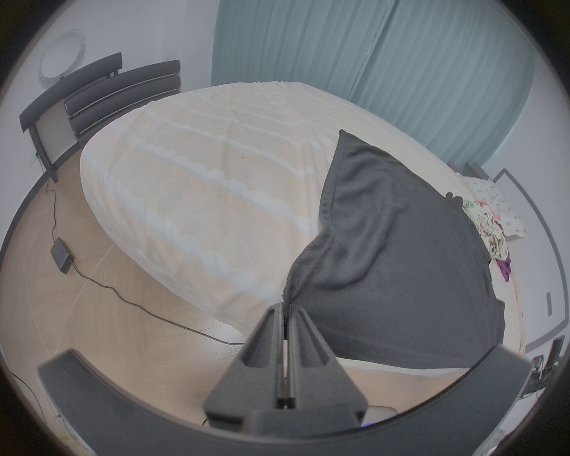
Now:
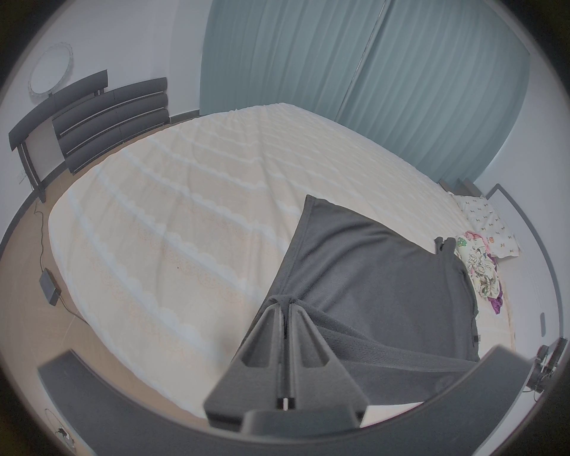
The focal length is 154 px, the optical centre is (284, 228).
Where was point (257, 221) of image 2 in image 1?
[303, 140]
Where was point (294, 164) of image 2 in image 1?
[320, 119]
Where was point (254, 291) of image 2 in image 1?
[311, 177]
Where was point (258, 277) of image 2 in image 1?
[312, 169]
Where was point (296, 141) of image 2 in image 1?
[317, 107]
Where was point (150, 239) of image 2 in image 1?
[210, 144]
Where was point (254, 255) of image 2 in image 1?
[306, 157]
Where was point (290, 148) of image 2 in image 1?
[314, 110]
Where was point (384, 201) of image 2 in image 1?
[398, 157]
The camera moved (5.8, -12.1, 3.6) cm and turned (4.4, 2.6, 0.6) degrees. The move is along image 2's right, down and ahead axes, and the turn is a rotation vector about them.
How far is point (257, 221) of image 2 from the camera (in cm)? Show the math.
In image 1: (303, 140)
Lens distortion: too large to triangulate
Depth by eye ≈ 21.6 cm
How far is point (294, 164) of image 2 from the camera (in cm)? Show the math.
In image 1: (320, 119)
Lens distortion: too large to triangulate
Depth by eye ≈ 36.9 cm
